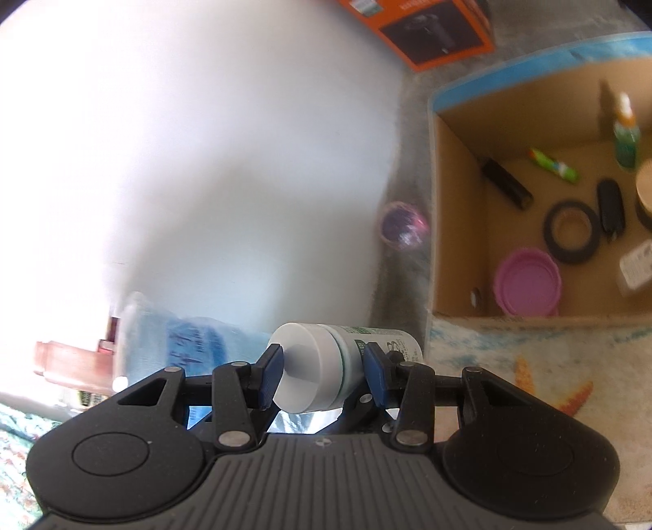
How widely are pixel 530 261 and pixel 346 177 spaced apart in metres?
0.803

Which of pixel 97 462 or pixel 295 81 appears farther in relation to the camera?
pixel 295 81

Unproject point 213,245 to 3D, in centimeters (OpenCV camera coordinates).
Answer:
(-26.5, -8.1, 70.7)

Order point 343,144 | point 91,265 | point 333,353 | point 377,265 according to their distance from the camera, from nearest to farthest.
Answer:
point 333,353, point 91,265, point 343,144, point 377,265

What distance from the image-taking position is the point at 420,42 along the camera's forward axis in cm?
95.1

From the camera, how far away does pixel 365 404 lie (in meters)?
0.130

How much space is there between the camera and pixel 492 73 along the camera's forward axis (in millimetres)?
345

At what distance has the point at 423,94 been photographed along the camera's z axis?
3.631 feet

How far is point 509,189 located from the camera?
0.951 ft

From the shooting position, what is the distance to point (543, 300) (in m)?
0.243

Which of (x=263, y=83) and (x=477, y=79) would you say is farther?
(x=263, y=83)

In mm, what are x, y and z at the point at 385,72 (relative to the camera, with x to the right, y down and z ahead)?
(278, -923, 1118)

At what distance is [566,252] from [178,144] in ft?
2.542

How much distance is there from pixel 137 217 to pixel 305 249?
1.552ft

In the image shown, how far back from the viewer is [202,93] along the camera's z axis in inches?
25.67

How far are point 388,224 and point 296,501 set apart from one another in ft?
3.322

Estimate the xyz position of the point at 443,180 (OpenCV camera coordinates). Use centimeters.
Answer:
(11.2, -9.1, 25.8)

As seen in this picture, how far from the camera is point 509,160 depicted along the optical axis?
30.7cm

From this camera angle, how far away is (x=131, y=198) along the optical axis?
22.51 inches

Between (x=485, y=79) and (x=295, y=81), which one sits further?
(x=295, y=81)

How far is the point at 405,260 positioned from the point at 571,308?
78.9 centimetres

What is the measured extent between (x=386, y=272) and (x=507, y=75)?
79.3 cm

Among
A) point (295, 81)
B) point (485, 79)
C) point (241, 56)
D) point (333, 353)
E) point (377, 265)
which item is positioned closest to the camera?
point (333, 353)
